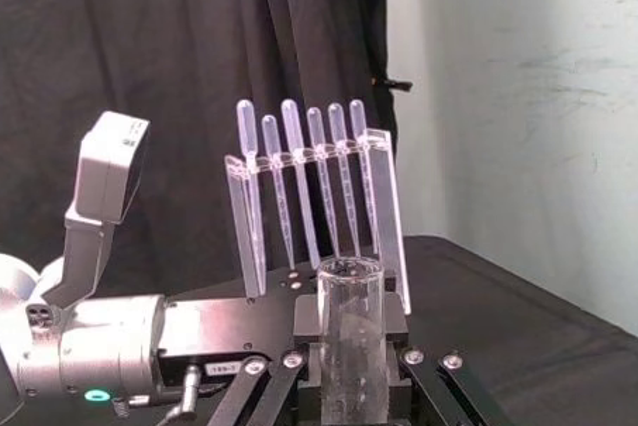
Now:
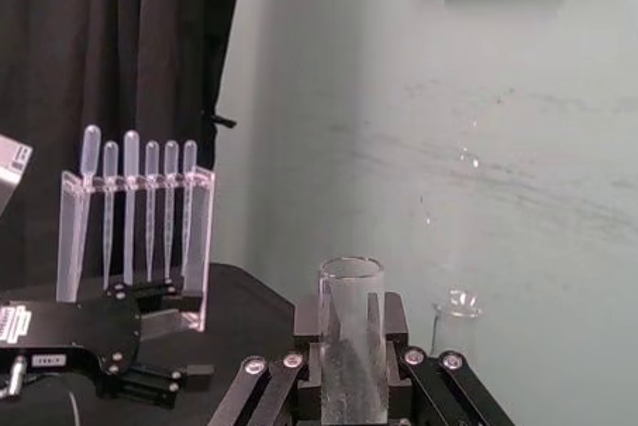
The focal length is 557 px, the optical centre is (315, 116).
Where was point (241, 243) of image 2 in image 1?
[443, 211]
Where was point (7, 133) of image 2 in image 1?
[193, 134]
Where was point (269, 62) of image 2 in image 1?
[435, 10]
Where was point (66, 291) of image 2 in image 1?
[255, 284]
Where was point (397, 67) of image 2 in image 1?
out of view
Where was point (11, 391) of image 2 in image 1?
[185, 408]
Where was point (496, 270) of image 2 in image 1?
out of view
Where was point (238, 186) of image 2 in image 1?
[427, 152]
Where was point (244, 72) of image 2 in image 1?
[410, 28]
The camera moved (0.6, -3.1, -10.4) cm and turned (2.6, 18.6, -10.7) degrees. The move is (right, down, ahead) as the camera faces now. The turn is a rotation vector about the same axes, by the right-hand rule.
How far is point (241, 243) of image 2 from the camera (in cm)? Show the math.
Same point in image 1: (443, 211)
Lens distortion: small
With the camera's turn undone = (443, 211) rotated by (-2.6, -18.6, 10.7) degrees = (239, 241)
Disparity in x = 239 - 241 = -2 px, too small to triangulate
Depth ~ 146.4 cm
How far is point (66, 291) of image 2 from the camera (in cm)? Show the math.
Same point in image 1: (255, 284)
Lens distortion: small
With the camera's turn undone = (255, 284) rotated by (-2.6, -18.6, 10.7) degrees = (18, 297)
Disparity in x = 18 - 66 = -48 px
Pixels from centre = 18 - 315 = -297 px
Depth = (focal length * move right - pixels from centre * move ahead) / disparity = (557 * 0.6 - (-297) * (-10.4)) / (-48) = (334.2 - 3088.8) / (-48) = -2754.6 / (-48) = 57.4 cm
